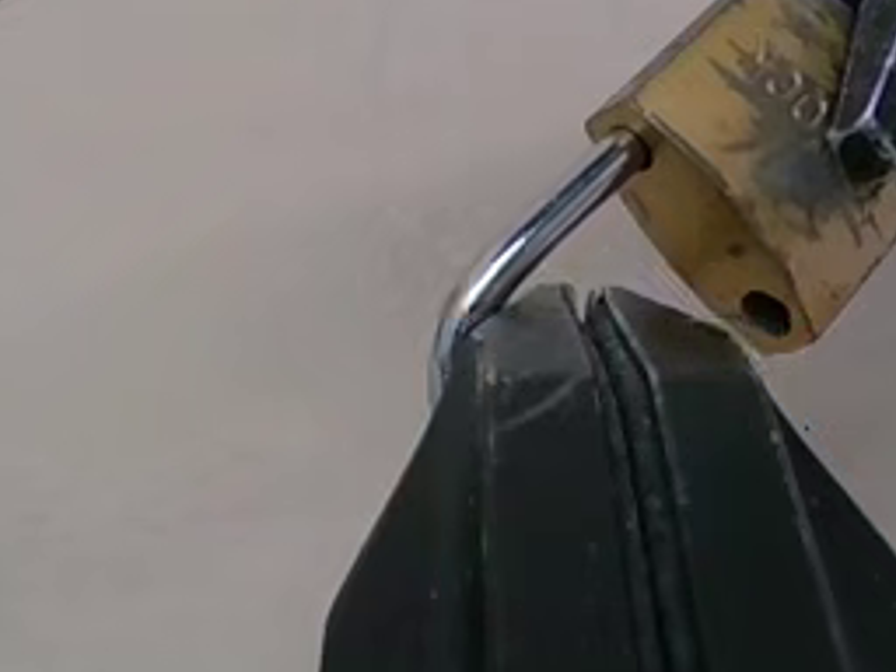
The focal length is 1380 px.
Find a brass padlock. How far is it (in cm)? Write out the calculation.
Position in the image: (743, 201)
Opposite edges: (673, 43), (875, 265)
Span in the image = sqrt((875 - 673)^2 + (265 - 43)^2) = 300 px
True span ≈ 2.3 cm
Depth = focal length * true span / span in the image = 1380 * 2.3 / 300 = 10.6 cm
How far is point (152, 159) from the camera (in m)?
0.302
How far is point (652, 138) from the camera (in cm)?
10.0
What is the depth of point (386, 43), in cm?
34.2
